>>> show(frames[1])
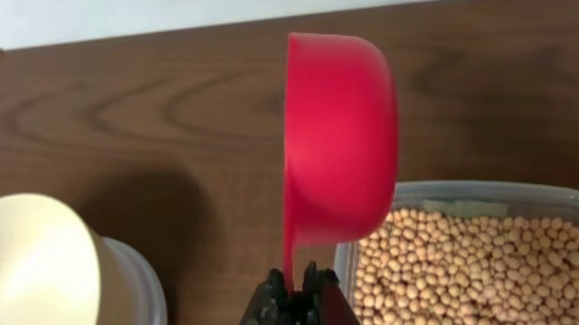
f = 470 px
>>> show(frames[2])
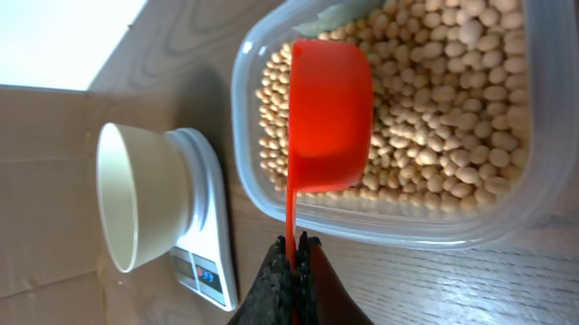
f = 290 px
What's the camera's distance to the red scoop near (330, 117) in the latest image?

9.9 cm, roughly.

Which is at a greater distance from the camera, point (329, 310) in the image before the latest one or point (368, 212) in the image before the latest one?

Point (368, 212) in the image before the latest one is further.

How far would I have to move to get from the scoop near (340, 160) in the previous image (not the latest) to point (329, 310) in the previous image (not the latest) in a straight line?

It comes to 2.9 cm.

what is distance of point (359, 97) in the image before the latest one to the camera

9.6 cm.

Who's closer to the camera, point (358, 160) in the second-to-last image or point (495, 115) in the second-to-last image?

That would be point (358, 160) in the second-to-last image.

